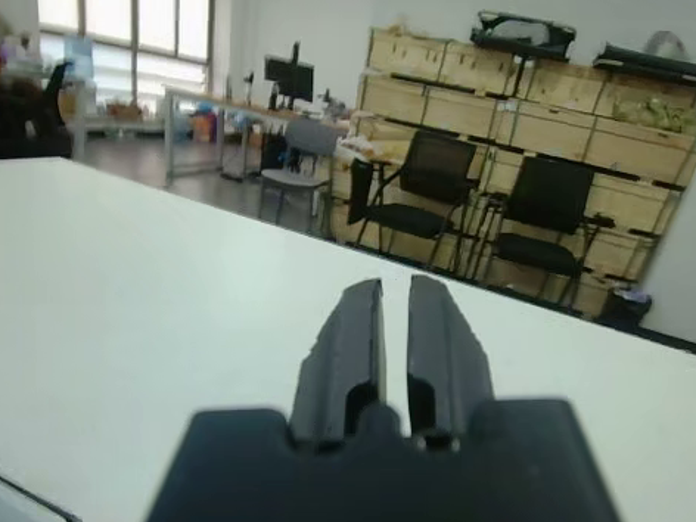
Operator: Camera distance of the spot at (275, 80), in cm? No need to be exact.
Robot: 399
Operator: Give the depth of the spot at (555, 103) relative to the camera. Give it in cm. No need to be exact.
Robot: 273
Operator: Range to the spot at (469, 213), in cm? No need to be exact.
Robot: 271
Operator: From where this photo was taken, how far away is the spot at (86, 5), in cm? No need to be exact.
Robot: 435
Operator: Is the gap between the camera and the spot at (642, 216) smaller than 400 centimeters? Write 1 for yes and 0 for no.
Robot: 1
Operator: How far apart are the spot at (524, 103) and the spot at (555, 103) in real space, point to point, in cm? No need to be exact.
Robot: 21
